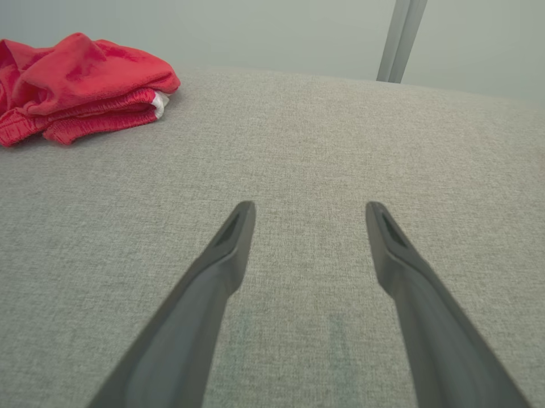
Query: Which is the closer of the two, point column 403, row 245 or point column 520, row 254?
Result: Point column 403, row 245, by the look of it.
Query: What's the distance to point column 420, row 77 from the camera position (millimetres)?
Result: Roughly 617 mm.
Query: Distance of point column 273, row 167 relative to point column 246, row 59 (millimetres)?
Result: About 515 mm.
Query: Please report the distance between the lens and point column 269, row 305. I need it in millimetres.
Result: Depth: 146 mm.
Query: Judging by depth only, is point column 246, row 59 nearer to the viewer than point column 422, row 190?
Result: No
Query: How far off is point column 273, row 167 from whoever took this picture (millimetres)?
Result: Depth: 214 mm.
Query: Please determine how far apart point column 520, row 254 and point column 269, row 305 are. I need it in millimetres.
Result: Somewhere around 162 mm.
